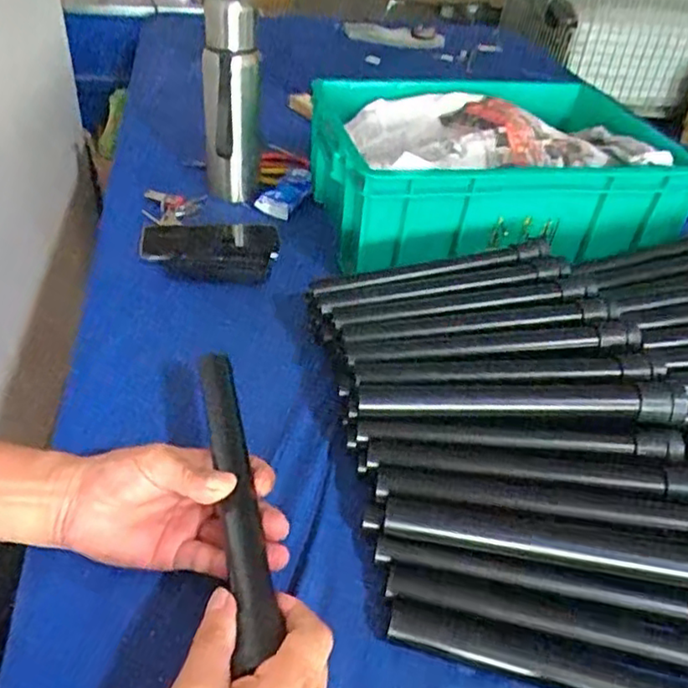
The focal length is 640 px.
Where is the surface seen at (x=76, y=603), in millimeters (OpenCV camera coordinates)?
(-172, 168, 407)

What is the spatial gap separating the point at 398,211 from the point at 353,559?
35.3 centimetres

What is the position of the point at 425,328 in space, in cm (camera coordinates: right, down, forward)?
(7.1, -1.3, 55.4)

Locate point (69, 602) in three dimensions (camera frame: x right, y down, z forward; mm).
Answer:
(-177, 167, 407)

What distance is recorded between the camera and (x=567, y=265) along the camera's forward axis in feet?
2.041

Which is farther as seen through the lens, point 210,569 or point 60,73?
point 60,73

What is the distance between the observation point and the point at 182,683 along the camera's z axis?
303 millimetres

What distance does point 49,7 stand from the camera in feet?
4.360

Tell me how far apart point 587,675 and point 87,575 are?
31.9 centimetres

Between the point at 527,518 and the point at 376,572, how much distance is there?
109 millimetres

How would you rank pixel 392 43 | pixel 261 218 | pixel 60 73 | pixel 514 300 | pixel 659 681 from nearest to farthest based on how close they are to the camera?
1. pixel 659 681
2. pixel 514 300
3. pixel 261 218
4. pixel 60 73
5. pixel 392 43

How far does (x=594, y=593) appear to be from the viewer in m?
0.420

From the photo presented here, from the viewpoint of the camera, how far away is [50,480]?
0.410 meters

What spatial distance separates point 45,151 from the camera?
1426mm

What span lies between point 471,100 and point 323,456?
21.34 inches

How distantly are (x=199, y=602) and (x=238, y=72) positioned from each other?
0.588m

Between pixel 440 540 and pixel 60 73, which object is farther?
pixel 60 73

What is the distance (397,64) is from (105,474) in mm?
1515

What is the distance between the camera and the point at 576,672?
1.252 feet

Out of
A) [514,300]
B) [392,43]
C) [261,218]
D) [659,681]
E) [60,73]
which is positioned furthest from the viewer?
[392,43]

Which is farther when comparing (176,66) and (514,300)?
(176,66)

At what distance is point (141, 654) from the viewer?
0.390 metres

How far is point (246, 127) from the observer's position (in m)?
0.796
